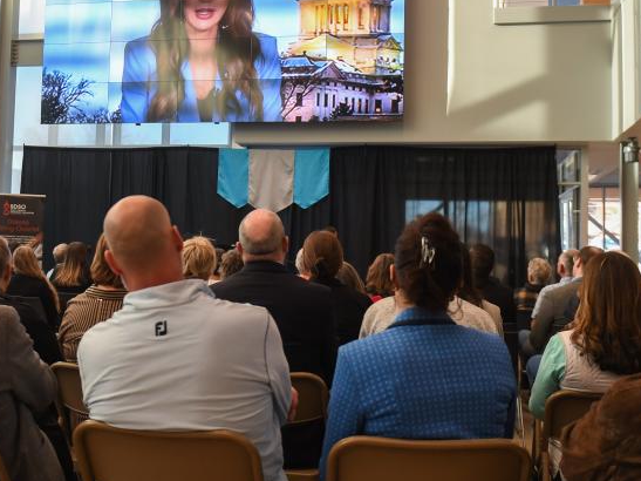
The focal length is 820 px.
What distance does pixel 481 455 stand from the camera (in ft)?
6.11

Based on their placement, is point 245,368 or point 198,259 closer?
point 245,368

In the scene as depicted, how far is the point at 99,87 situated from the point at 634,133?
642 cm

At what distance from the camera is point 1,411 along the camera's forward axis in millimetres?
2115

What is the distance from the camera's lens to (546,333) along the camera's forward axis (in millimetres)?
5170

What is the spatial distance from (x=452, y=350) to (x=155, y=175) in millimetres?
9192

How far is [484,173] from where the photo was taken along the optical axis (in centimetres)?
1041

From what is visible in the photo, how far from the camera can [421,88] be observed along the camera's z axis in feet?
33.3

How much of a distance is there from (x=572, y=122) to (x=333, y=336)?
7.68 meters

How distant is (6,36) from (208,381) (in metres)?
10.8

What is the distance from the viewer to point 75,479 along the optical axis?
2701 millimetres

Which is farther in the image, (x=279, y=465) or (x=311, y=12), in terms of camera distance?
(x=311, y=12)

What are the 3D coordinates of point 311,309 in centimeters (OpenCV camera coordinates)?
(-4, 25, 299)

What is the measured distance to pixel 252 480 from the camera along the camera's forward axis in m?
1.88

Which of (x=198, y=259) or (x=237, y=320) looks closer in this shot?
(x=237, y=320)

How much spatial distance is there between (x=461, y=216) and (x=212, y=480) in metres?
8.79

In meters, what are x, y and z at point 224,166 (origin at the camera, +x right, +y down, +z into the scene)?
(-1.24, -0.96, 10.51)

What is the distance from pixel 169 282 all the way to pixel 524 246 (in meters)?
8.69

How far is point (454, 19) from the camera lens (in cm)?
1008

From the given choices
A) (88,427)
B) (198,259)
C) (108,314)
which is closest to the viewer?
(88,427)

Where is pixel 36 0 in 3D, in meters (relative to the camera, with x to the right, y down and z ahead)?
(-4.05, -3.43, 11.25)

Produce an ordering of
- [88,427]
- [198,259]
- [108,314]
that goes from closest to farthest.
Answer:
[88,427], [108,314], [198,259]

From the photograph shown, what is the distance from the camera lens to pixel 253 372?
194 centimetres
